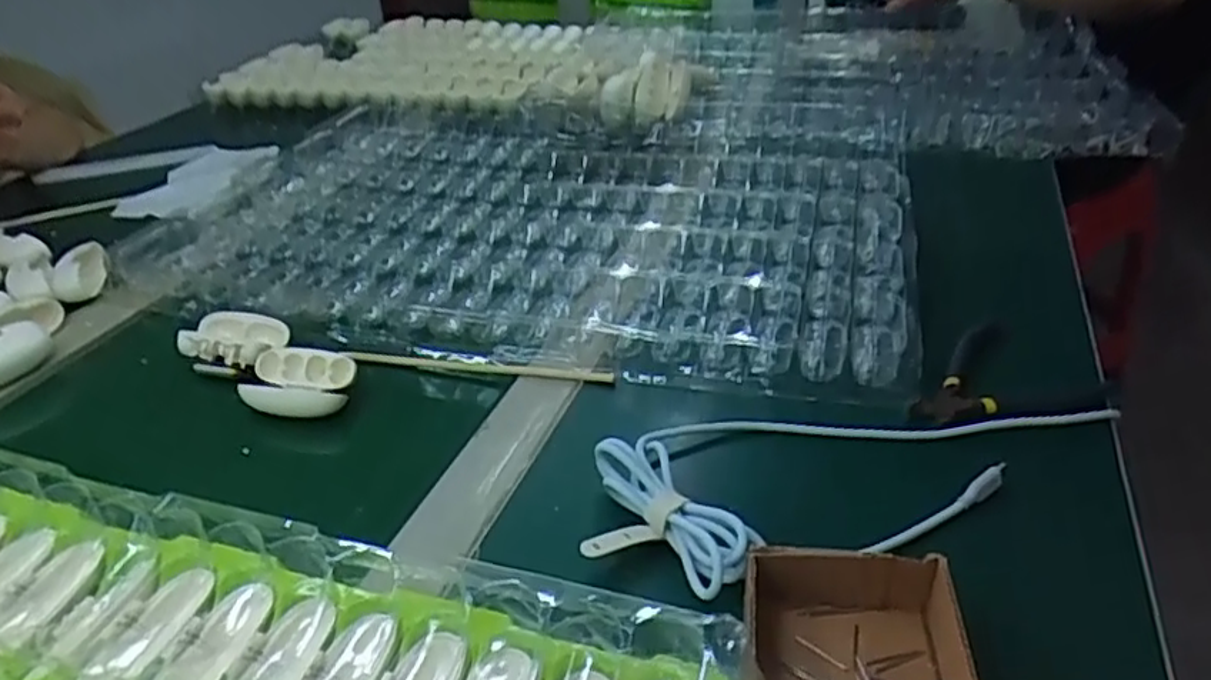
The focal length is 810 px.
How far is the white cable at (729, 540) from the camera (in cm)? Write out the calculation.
Edges: (602, 439), (1085, 422)
Actual size ≈ 24.8 cm
Apparent size = sqrt((1085 - 602)^2 + (439 - 422)^2) = 483 px
Depth = focal length * actual size / apparent size = 810 * 24.8 / 483 = 41.6 cm
